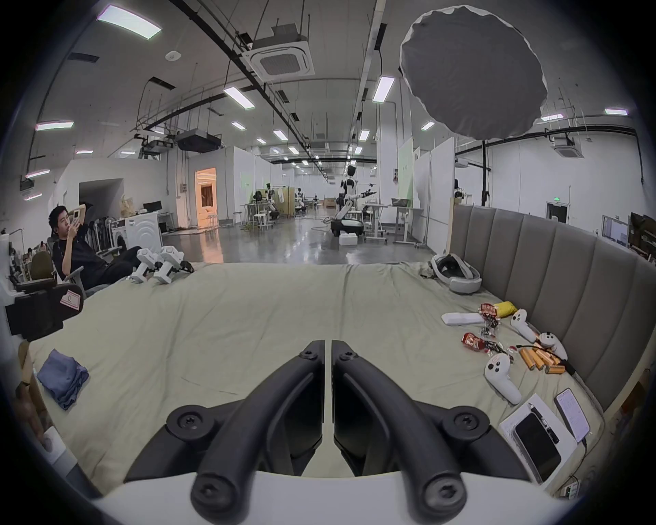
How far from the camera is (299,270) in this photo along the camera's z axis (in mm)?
939

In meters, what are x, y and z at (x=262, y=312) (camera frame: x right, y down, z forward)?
(-0.206, 0.157, 0.581)

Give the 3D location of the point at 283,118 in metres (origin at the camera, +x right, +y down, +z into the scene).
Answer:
(-1.422, -4.635, 5.039)

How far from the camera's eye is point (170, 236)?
5.059 meters

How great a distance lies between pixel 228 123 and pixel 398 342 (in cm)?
823.0

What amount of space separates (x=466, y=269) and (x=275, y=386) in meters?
0.848

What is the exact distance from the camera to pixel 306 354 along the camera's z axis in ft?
0.290

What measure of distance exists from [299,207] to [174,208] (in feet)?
15.457

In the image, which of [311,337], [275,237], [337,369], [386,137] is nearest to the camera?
[337,369]

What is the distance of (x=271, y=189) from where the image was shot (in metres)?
6.621

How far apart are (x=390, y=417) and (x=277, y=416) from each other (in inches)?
1.49

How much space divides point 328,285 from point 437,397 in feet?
1.862

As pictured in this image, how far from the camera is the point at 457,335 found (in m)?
0.447

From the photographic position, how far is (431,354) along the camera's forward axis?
395 mm

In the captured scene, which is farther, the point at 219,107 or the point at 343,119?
the point at 343,119

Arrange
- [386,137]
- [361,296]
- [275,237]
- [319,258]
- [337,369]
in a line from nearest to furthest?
1. [337,369]
2. [361,296]
3. [319,258]
4. [275,237]
5. [386,137]

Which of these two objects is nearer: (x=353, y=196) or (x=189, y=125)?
(x=353, y=196)

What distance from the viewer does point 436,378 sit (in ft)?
1.072

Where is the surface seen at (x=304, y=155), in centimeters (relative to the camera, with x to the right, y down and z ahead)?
(-90.5, -417.8, 675.9)

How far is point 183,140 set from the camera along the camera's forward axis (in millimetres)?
4328

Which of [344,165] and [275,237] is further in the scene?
[344,165]

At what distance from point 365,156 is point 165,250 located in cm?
733.8

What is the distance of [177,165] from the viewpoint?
5.137 meters
